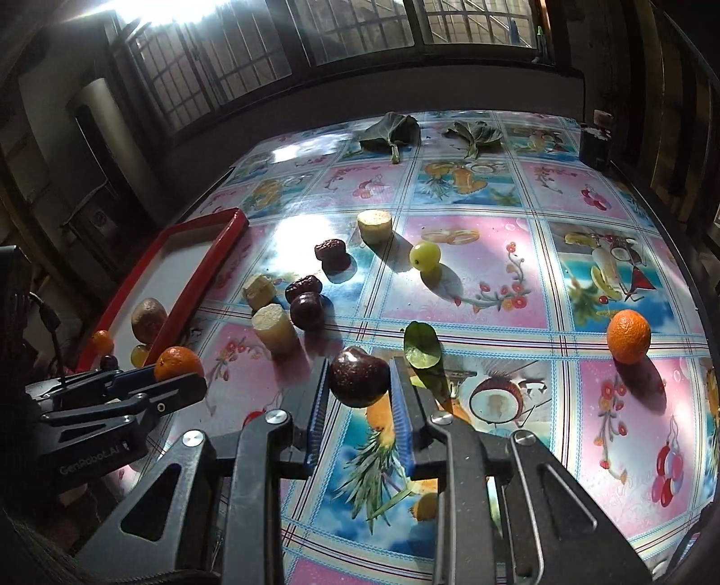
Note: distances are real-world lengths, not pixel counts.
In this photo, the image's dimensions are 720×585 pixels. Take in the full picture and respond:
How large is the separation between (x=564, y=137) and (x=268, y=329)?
1.804 feet

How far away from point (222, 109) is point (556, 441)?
1.98 m

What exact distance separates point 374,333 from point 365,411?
0.188ft

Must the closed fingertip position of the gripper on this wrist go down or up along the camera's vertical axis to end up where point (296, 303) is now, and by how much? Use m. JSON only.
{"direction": "up", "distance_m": 0.032}

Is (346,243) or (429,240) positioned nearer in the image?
(429,240)

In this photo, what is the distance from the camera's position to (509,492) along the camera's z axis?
0.166ft

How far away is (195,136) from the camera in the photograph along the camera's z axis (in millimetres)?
1364

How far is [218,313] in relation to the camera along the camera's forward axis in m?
0.25

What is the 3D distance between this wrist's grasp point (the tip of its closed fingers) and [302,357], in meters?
0.08

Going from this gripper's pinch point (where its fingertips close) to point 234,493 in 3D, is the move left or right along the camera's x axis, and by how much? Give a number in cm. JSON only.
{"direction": "left", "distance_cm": 2.8}

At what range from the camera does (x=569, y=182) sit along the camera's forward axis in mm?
255

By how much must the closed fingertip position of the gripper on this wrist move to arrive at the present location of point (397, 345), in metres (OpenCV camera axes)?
(0.026, -0.003, 0.054)

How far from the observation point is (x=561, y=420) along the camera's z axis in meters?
0.12

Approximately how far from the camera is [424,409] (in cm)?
8.3

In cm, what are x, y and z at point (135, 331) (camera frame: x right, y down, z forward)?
(-23.2, 3.7, 22.0)

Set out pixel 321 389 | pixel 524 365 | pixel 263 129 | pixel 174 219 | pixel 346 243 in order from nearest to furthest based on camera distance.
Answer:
1. pixel 321 389
2. pixel 524 365
3. pixel 346 243
4. pixel 174 219
5. pixel 263 129

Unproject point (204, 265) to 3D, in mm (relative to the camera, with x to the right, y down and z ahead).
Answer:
(-167, -34, 269)

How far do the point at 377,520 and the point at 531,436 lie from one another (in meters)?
0.10

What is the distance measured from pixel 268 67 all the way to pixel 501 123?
1510 millimetres

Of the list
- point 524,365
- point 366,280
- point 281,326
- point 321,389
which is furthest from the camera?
point 366,280

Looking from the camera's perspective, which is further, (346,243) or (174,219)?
(174,219)

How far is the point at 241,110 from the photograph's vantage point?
3.999ft

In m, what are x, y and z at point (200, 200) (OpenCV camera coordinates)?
(-0.349, -0.214, 0.518)

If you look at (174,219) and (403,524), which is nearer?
(403,524)

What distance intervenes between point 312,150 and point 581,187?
480mm

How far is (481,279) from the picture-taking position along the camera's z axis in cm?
20.0

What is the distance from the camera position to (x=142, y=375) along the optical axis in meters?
0.14
